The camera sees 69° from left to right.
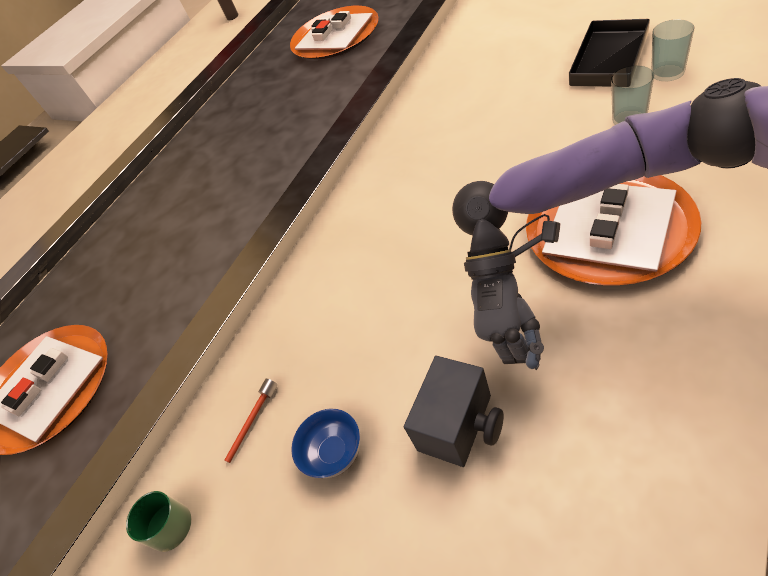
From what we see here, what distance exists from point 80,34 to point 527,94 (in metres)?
1.409

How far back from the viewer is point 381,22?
5.089 ft

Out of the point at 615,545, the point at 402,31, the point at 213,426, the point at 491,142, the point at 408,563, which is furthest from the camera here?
the point at 402,31

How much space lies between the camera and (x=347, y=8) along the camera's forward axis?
1.629 meters

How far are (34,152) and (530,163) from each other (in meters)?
1.731

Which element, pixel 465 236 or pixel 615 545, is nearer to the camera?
pixel 615 545

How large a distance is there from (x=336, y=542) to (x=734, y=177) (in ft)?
2.717

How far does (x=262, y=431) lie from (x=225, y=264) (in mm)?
385

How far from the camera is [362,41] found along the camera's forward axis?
1493mm

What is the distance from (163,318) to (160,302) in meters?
0.046

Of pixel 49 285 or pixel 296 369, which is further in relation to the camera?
pixel 49 285

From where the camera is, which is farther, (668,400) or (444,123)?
(444,123)

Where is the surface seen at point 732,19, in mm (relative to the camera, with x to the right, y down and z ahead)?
(719, -554, 1157)

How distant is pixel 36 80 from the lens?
175.5cm

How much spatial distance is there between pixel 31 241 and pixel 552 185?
4.147 feet

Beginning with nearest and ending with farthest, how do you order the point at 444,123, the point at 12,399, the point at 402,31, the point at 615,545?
the point at 615,545
the point at 12,399
the point at 444,123
the point at 402,31

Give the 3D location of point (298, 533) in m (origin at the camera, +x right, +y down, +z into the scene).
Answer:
(-0.113, 0.325, 0.742)

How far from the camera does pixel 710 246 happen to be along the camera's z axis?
0.840 meters

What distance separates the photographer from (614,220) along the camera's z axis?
0.866 m

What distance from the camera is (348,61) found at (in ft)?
4.813

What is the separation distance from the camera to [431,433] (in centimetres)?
69.1

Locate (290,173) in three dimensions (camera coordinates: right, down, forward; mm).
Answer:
(-205, -251, 1231)

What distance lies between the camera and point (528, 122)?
1.131 meters
